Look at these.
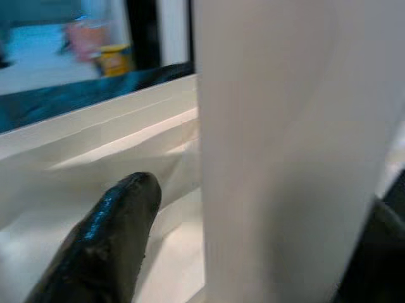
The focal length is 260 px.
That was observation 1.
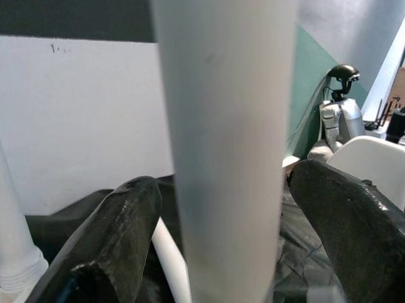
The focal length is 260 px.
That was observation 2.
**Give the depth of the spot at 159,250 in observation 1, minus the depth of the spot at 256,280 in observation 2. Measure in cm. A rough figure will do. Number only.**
12

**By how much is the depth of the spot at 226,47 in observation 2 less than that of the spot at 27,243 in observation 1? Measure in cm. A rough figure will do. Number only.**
15

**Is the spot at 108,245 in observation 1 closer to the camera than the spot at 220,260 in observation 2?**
yep

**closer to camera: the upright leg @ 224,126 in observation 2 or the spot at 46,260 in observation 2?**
upright leg @ 224,126 in observation 2

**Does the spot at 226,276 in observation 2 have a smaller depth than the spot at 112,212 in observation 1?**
nope

